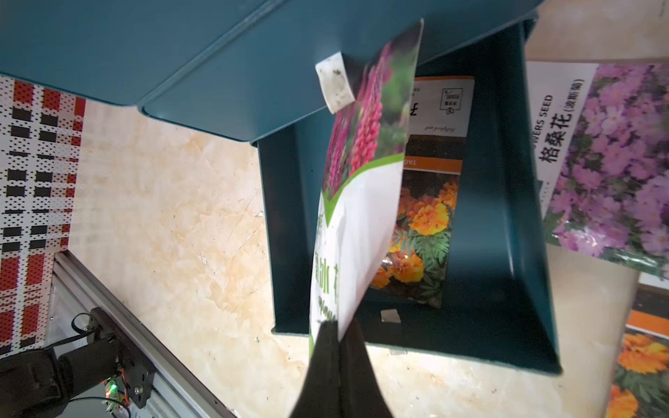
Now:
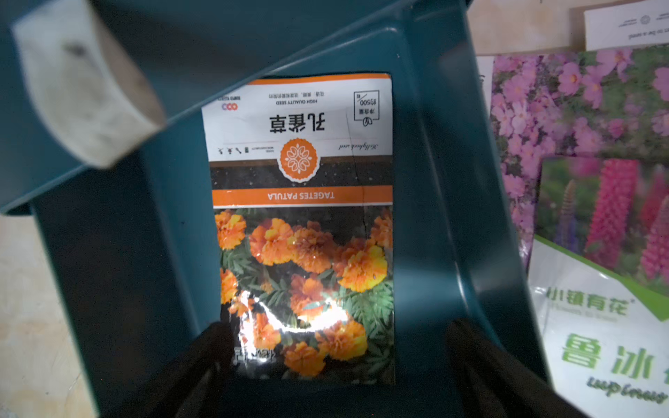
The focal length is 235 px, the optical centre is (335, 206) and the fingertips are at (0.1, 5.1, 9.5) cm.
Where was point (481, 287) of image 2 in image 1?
[525, 247]
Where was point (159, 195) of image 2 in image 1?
[299, 153]
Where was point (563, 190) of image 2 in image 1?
[637, 190]
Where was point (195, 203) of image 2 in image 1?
[320, 160]
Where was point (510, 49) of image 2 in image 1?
[616, 58]
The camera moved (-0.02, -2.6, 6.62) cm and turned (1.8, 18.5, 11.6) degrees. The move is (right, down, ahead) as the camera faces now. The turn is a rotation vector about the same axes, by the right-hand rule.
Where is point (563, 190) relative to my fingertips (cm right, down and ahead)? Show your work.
Same point in image 1: (637, 190)
Lens distortion: small
Corrected for the turn = (637, 190) rotated by (-1.8, -18.5, -11.6) degrees = (485, 162)
Disparity in x = 485 - 563 = -78 px
Pixels from centre = 485 - 335 = 150 px
Depth = (focal length * move right - pixels from centre * move ahead) / disparity = (235 * (-0.02) - 150 * 6.62) / (-78) = (-4.7 - 993) / (-78) = -997.7 / (-78) = 12.8 cm
Right of the camera = (x - centre x) * depth / focal length = (563 - 335) * 12.8 / 235 = 12.4 cm
Down from the camera = (y - centre y) * depth / focal length = (190 - 206) * 12.8 / 235 = -0.9 cm
From the fingertips = (right, down, depth) - fingertips = (12.4, -0.9, 12.8) - (0.1, 5.1, 9.5) = (12.3, -6.0, 3.3) cm
Between the fingers? no
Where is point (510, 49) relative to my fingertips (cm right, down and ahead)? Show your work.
Same point in image 1: (616, 58)
Lens distortion: small
Corrected for the turn = (616, 58) rotated by (-1.8, -18.5, -11.6) degrees = (454, 67)
Disparity in x = 454 - 510 = -56 px
Pixels from centre = 454 - 335 = 119 px
Depth = (focal length * move right - pixels from centre * move ahead) / disparity = (235 * (-0.02) - 119 * 6.62) / (-56) = (-4.7 - 787.78) / (-56) = -792.48 / (-56) = 14.2 cm
Right of the camera ~ 10.6 cm
Down from the camera ~ -8.9 cm
From the fingertips = (right, down, depth) - fingertips = (10.6, -8.9, 14.2) - (0.1, 5.1, 9.5) = (10.5, -14.0, 4.7) cm
Between the fingers? no
